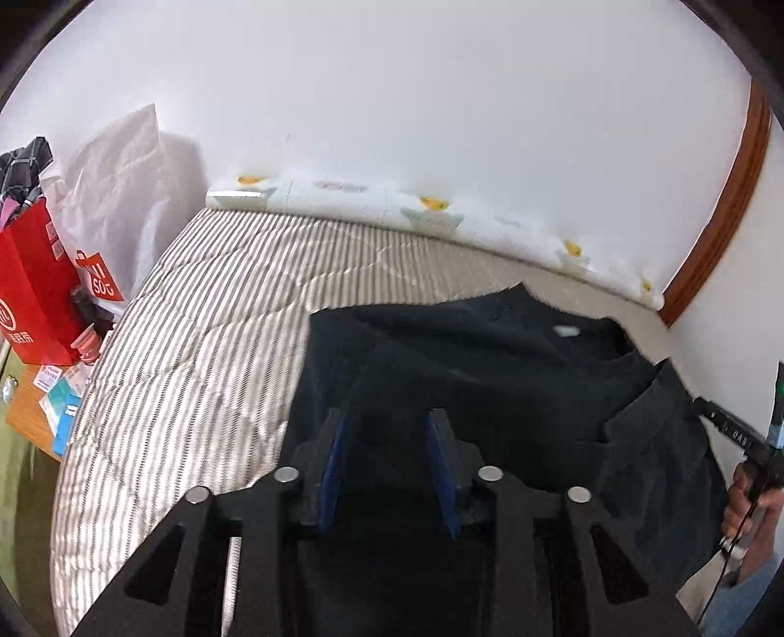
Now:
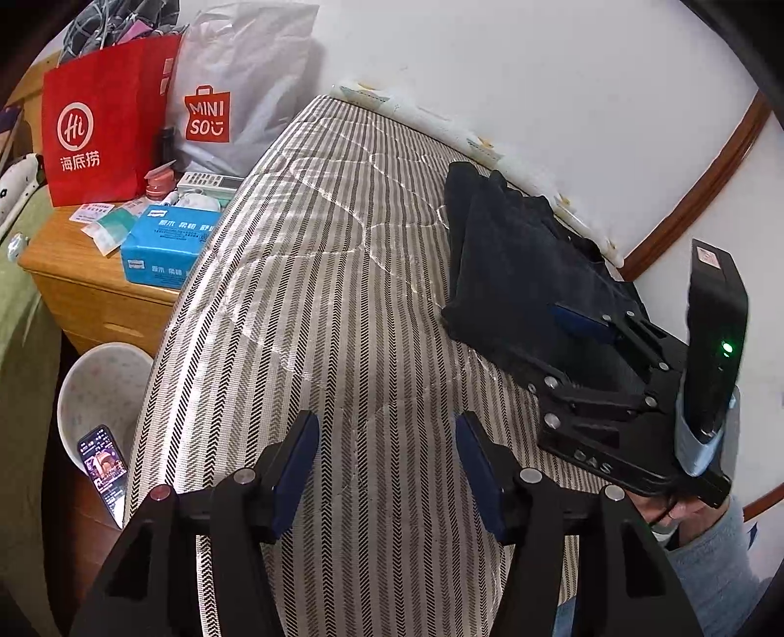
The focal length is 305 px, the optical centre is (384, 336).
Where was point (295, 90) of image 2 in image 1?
[172, 216]
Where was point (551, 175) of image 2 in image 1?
[544, 220]
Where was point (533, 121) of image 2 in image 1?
[496, 149]
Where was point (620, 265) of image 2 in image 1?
[660, 305]
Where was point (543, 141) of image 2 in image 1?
[520, 175]
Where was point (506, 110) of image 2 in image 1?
[450, 144]
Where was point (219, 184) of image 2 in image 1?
hidden
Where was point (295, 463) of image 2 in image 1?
on the gripper
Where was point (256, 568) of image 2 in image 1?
on the gripper
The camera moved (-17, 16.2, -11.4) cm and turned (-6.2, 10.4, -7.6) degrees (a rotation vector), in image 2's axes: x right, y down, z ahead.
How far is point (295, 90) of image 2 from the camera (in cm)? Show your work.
Match in image 1: (172, 216)
Lens distortion: too large to triangulate
Depth by eye ≈ 35.8 cm
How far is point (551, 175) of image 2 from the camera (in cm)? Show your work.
Match in image 1: (544, 220)
Lens distortion: too large to triangulate
Depth by eye ≈ 51.0 cm
